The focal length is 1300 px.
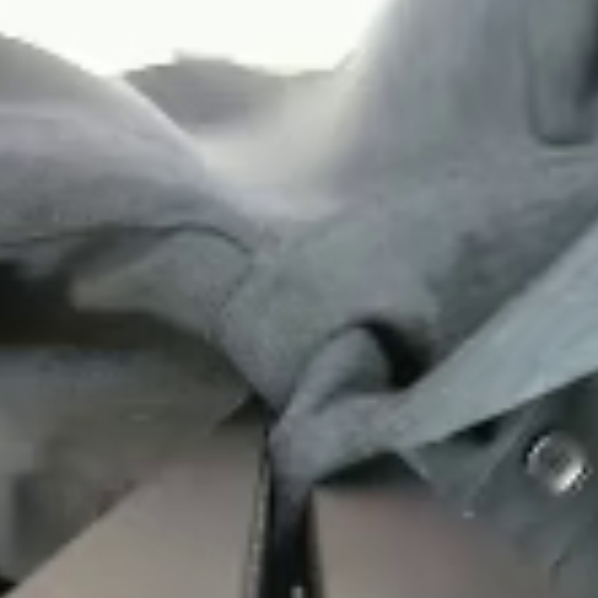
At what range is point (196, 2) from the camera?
1.365 ft

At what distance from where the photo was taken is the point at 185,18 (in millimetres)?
416

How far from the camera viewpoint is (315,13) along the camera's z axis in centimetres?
42.9

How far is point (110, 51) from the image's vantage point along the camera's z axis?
0.410 metres

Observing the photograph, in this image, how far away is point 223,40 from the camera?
0.420m

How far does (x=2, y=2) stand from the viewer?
39.9cm
